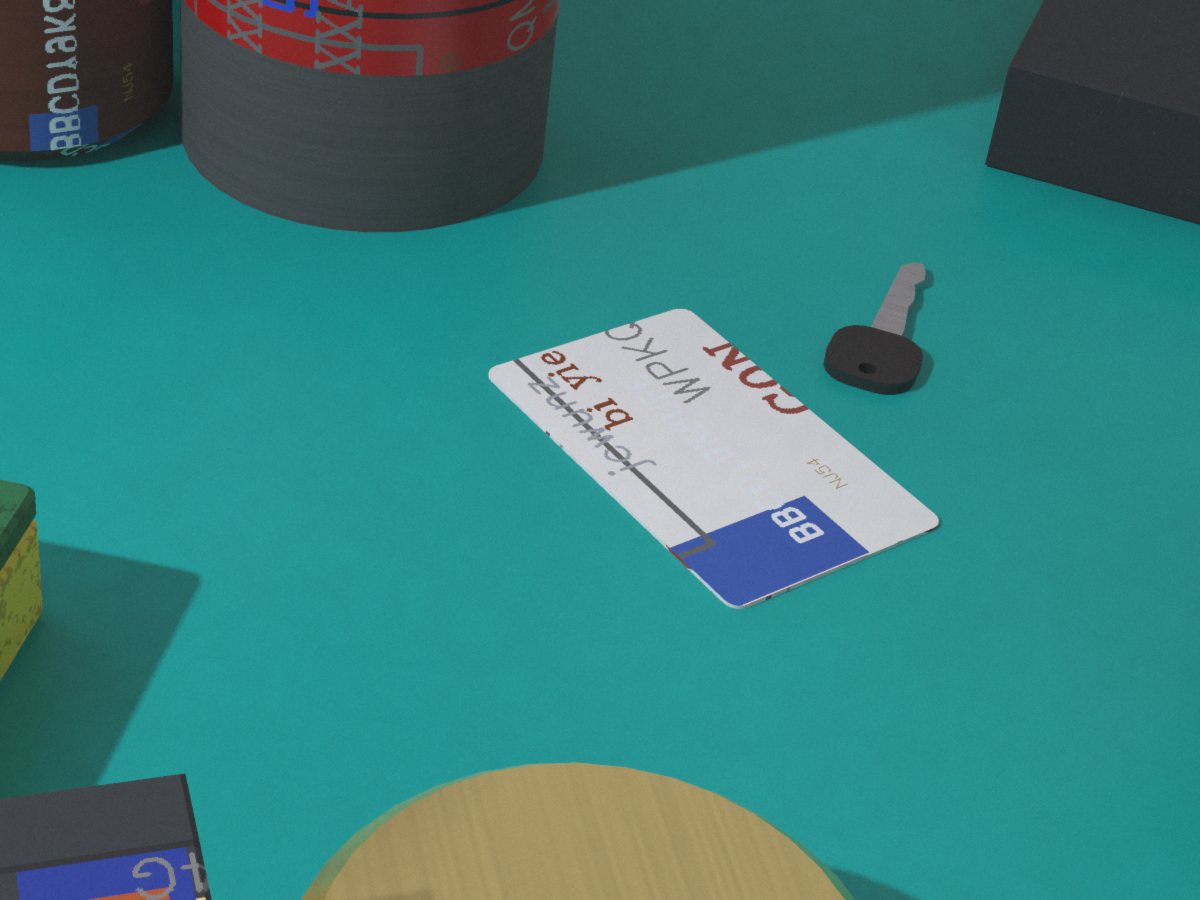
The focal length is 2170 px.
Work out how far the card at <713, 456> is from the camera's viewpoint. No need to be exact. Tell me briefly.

Roughly 441 millimetres.

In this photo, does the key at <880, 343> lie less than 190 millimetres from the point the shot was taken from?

No

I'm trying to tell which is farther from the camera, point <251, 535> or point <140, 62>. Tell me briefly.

It would be point <140, 62>.

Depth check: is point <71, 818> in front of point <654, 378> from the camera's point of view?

Yes

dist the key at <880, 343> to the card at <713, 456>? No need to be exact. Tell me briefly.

I'd say 58 millimetres.

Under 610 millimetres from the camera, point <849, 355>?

Yes

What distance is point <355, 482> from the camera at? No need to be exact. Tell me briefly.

Depth: 423 millimetres.

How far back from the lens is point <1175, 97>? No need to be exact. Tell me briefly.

The camera is 529 millimetres from point <1175, 97>.

